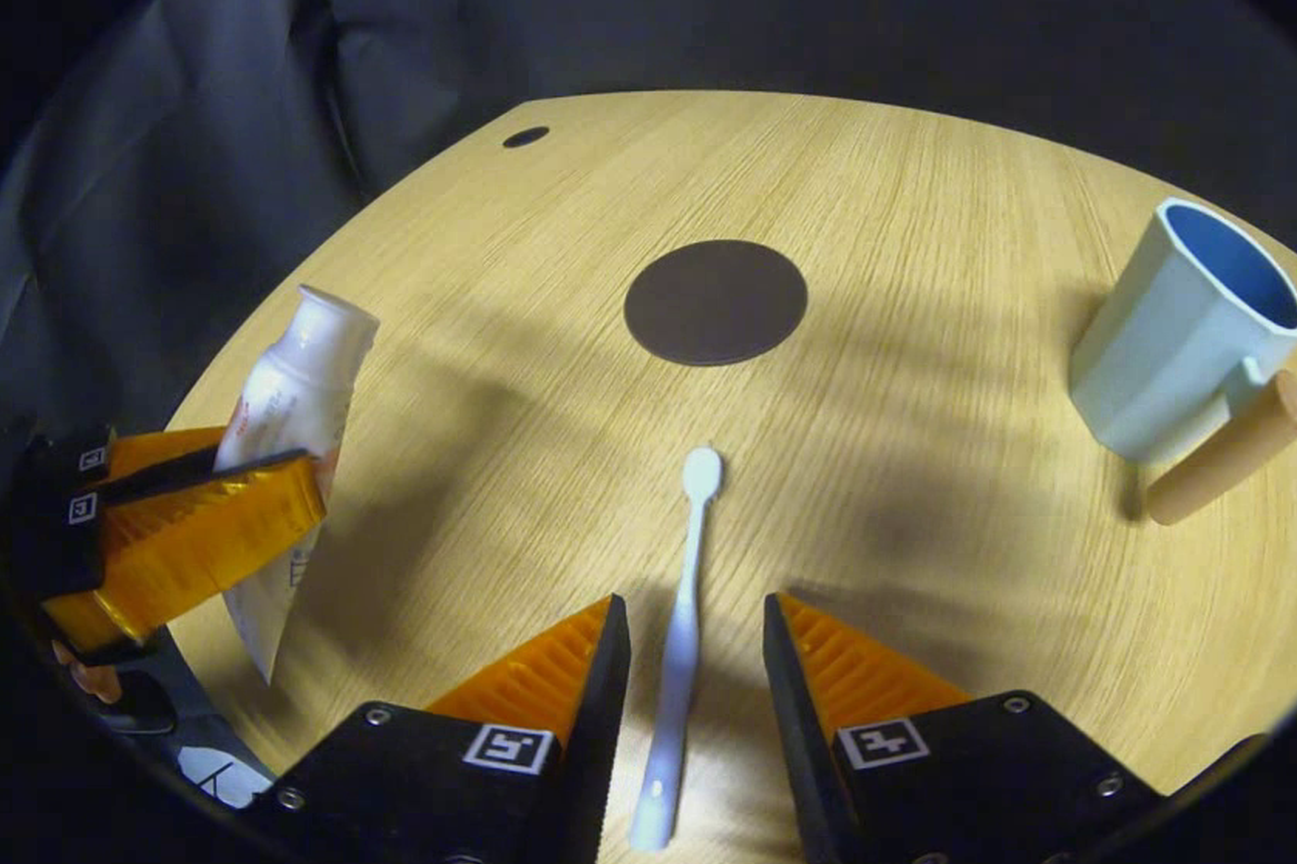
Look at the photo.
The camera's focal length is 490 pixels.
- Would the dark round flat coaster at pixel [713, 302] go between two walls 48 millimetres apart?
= no
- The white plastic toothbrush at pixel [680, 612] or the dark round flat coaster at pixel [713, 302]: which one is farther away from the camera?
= dark round flat coaster
